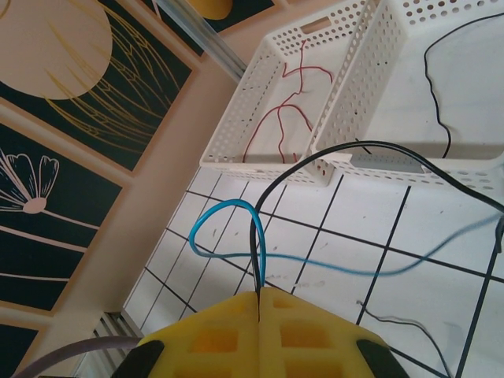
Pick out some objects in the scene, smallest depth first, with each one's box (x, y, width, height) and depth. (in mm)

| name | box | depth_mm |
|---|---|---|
| white plastic basket | [313, 0, 191, 196] | 471 |
| white plastic basket | [200, 0, 176, 186] | 589 |
| framed flower picture | [0, 124, 121, 188] | 648 |
| framed flower picture | [0, 0, 193, 171] | 663 |

